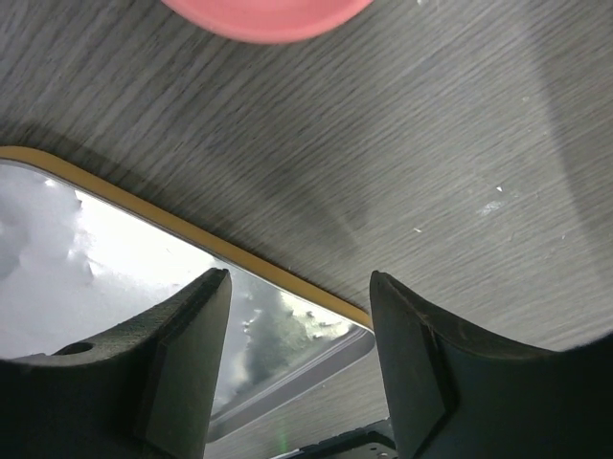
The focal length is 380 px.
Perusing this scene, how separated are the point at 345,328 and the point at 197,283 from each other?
0.331 feet

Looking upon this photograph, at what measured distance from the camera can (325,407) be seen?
0.27m

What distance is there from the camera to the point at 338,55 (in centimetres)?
10.6

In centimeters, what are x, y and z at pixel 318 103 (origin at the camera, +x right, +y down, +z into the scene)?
(0.3, -3.9, 11.5)

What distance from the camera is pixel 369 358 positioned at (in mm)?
228

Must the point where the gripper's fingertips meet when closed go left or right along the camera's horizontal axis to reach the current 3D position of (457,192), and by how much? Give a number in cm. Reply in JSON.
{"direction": "right", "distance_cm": 6.1}

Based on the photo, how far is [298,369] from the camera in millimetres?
230

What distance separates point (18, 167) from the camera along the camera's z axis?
0.12 metres

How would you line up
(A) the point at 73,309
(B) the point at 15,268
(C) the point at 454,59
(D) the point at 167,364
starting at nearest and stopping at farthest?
(D) the point at 167,364 → (C) the point at 454,59 → (B) the point at 15,268 → (A) the point at 73,309

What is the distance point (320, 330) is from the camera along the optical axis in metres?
0.20

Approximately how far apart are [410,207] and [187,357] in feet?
0.32

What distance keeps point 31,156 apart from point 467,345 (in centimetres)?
13.4

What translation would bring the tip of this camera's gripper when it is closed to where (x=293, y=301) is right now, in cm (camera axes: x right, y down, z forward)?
(-0.3, 1.6, 3.3)

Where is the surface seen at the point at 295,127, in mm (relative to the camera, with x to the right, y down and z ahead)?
(-4, -33, 120)

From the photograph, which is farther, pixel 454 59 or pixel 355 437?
pixel 355 437

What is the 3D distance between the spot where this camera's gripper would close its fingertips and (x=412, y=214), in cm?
5.2

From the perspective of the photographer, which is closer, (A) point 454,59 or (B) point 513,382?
(B) point 513,382

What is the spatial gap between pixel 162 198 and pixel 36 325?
4.20 inches

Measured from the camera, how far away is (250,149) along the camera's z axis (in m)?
0.12

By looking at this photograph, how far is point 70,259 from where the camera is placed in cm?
15.1

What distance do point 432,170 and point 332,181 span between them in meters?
0.04

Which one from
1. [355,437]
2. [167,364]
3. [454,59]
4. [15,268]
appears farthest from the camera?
[355,437]

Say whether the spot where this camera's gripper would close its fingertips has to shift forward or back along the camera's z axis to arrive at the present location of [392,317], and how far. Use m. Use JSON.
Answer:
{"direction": "back", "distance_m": 0.034}

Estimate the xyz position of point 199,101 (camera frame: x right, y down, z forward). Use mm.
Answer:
(-32, -39, 111)

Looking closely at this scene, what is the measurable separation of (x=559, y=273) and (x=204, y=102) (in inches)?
7.16

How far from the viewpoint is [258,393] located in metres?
0.25

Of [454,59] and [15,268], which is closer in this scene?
[454,59]
